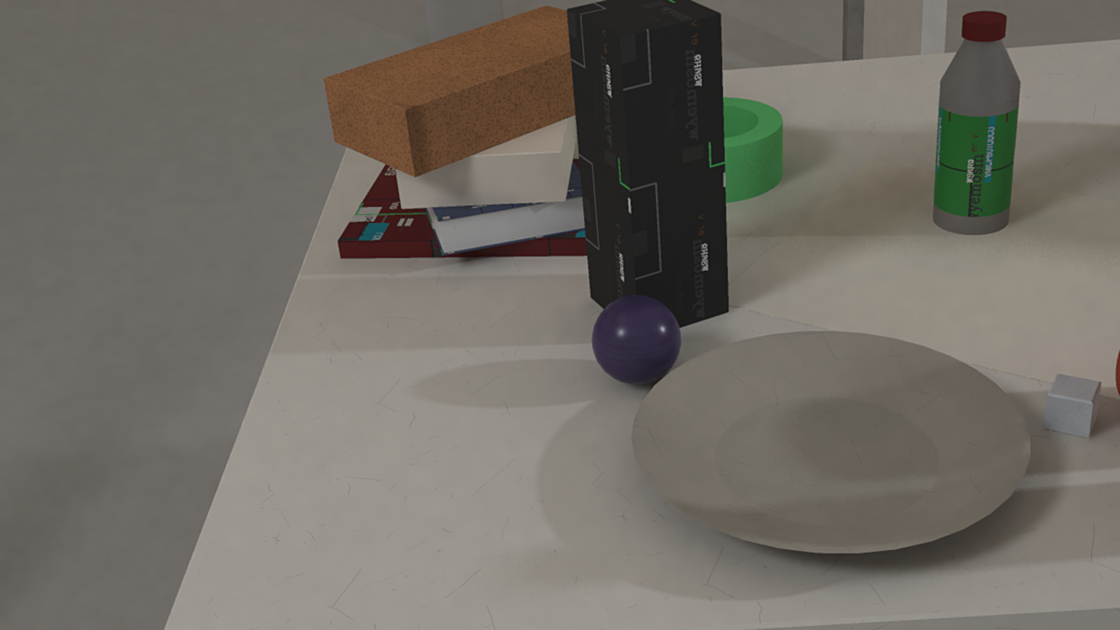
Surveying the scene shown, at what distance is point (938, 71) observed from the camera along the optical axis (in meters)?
1.318

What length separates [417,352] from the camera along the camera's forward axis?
92.9 cm

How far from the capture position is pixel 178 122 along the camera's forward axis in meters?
3.801

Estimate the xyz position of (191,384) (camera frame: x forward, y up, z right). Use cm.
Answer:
(254.0, -12.9, -68.9)

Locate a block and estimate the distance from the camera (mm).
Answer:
(1072, 405), 773 mm

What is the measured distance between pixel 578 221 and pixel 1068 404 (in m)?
0.399

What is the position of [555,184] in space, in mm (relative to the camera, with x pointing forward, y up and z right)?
(1009, 97, -3)

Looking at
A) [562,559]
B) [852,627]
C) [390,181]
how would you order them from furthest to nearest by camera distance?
[390,181]
[562,559]
[852,627]

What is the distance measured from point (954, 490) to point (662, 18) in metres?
0.331

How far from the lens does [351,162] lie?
124.0cm

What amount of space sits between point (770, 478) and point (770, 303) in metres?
0.210

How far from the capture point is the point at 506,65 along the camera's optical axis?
101.5 centimetres

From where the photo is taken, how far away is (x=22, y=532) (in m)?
2.177

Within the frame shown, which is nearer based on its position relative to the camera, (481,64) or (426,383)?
(426,383)

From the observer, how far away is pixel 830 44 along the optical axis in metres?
3.919

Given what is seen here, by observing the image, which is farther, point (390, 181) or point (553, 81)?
point (390, 181)

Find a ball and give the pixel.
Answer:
(636, 340)

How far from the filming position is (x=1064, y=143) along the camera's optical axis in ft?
3.752

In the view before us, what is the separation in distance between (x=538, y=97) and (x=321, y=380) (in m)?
0.280
